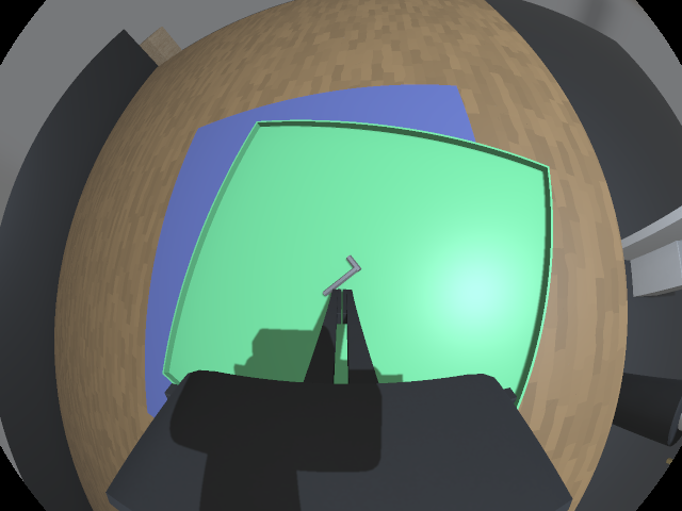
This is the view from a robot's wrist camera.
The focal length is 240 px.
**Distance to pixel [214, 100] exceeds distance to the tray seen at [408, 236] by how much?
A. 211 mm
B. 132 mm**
B

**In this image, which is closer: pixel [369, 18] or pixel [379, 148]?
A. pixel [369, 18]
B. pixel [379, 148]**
B

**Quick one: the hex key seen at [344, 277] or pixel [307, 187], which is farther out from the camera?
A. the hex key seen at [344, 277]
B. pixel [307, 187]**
B

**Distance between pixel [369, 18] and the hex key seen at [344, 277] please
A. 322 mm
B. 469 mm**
B

